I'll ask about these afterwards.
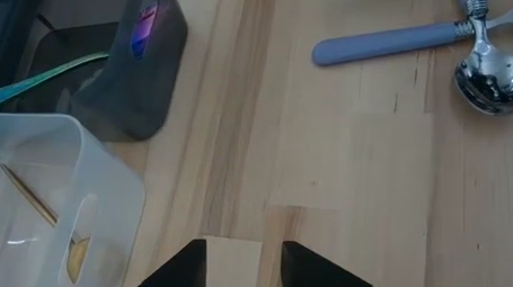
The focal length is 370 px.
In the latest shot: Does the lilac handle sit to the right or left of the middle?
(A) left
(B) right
B
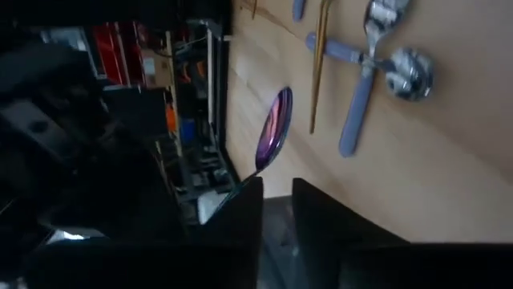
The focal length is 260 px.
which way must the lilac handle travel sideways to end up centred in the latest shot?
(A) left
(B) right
A
